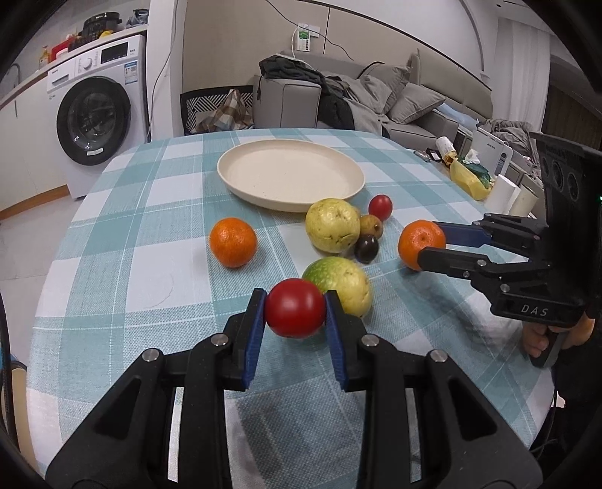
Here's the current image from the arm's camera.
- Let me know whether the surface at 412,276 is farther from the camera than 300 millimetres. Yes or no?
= no
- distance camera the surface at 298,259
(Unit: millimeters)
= 208
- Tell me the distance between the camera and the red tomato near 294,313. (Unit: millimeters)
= 102
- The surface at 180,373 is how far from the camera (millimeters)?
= 64
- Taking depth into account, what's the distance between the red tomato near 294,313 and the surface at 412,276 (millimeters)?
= 156
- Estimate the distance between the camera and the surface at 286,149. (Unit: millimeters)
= 371
